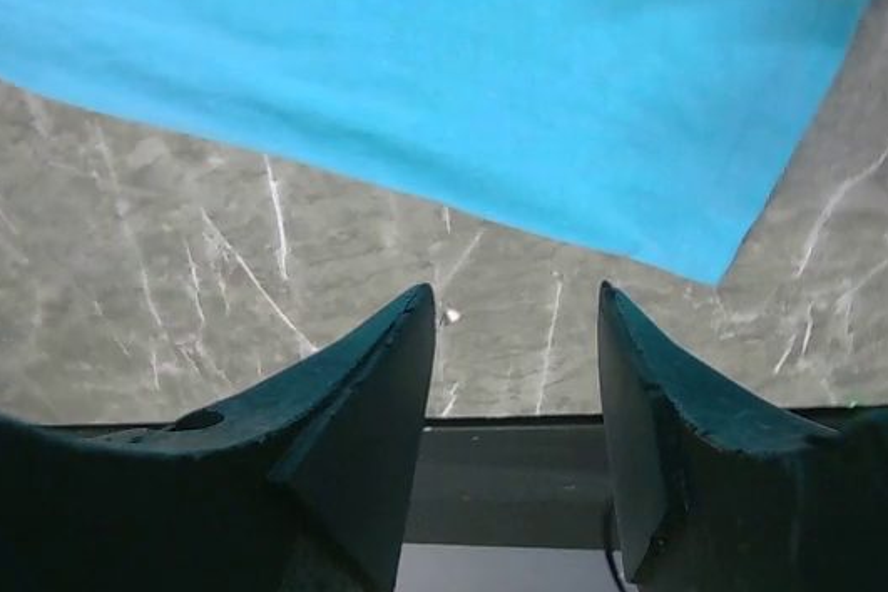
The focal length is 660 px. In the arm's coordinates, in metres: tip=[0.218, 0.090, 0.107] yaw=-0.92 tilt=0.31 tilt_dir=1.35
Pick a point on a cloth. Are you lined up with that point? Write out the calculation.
Cloth: at (581, 49)
Going straight down, the gripper lands at: (582, 105)
Offset right in the picture ≈ -0.002 m
Offset up in the picture ≈ 0.020 m
Picture right, in the arm's axes = (cos(yaw), sin(yaw)) = (cos(-0.92), sin(-0.92)) = (0.606, -0.796)
Picture up, in the arm's axes = (-sin(yaw), cos(yaw)) = (0.796, 0.606)
Move = offset right × picture right + offset up × picture up = -0.002 × (0.606, -0.796) + 0.020 × (0.796, 0.606) = (0.015, 0.014) m
New position = tip + move = (0.218, 0.090) + (0.015, 0.014) = (0.233, 0.104) m
Distance to move = √(0.015² + 0.014²) = 0.021 m
Lined up (within 0.02 m)? 0.021 ≥ 0.02, so no
